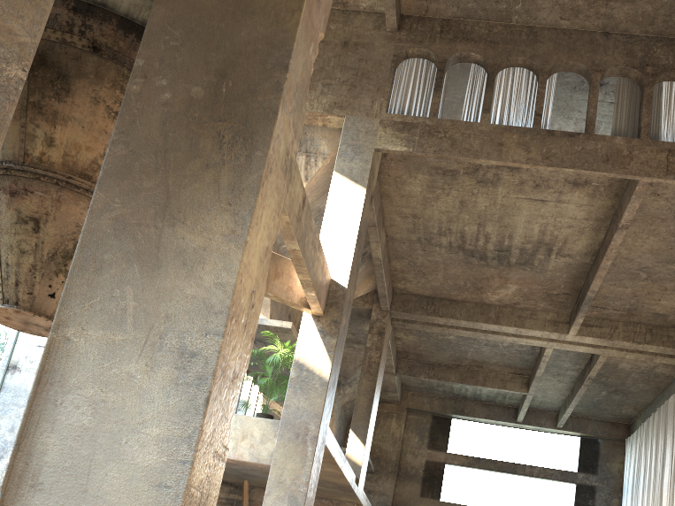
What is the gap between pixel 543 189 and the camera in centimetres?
1454

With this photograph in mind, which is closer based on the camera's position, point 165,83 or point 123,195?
point 123,195

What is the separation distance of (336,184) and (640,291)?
8332 millimetres

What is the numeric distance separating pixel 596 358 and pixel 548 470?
309 inches

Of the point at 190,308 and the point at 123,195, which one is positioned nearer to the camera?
the point at 190,308

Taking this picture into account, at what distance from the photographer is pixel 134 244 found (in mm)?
5082

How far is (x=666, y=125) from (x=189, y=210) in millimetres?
10660

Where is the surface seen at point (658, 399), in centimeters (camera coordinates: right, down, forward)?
(999, 449, 2336)

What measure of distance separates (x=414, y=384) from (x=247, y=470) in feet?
39.7

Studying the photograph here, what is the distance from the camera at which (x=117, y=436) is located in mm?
4518

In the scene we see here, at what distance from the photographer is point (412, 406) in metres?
28.0

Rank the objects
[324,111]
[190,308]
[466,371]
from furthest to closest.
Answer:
[466,371] → [324,111] → [190,308]

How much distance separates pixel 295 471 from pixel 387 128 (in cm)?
597

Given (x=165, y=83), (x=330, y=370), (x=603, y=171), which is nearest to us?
(x=165, y=83)

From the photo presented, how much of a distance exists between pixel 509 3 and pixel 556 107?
19.3 ft

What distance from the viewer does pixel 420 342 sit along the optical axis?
2321cm

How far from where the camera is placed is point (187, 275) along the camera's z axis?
194 inches

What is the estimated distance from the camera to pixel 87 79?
777cm

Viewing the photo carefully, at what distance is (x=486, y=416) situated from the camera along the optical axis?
90.2ft

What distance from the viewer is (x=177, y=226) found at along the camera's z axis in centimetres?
510

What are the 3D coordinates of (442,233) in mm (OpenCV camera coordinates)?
(2260, -398, 16828)

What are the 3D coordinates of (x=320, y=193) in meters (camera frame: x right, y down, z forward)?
(-0.31, -1.09, 14.93)

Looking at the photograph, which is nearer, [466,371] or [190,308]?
[190,308]
